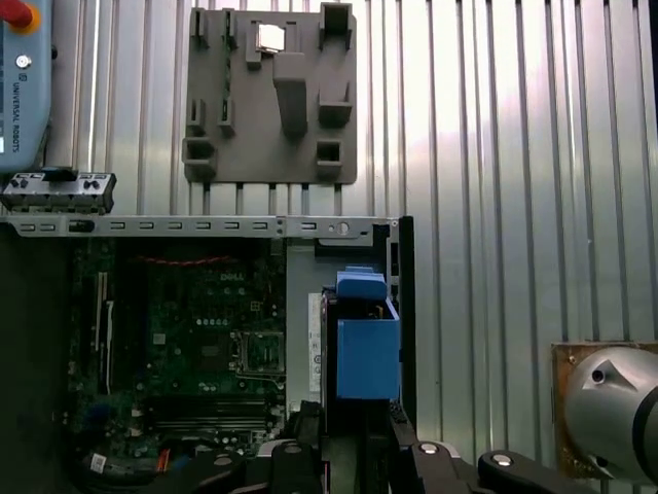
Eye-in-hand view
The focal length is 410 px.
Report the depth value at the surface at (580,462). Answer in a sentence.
The photo places the surface at (580,462) at a depth of 18.5 inches.

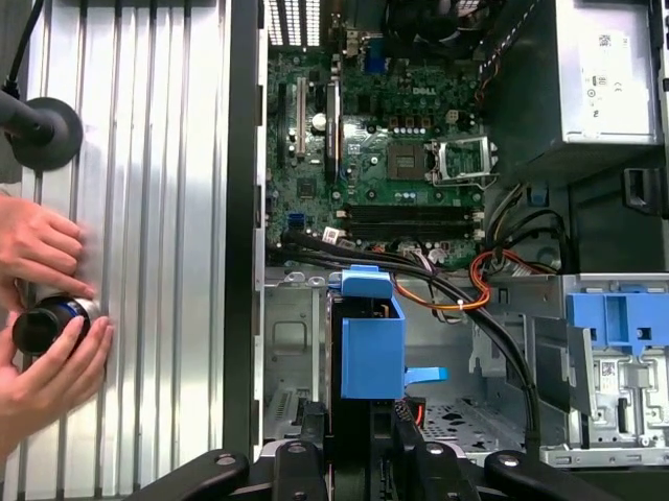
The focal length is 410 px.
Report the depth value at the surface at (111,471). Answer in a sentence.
The photo places the surface at (111,471) at a depth of 17.2 inches.

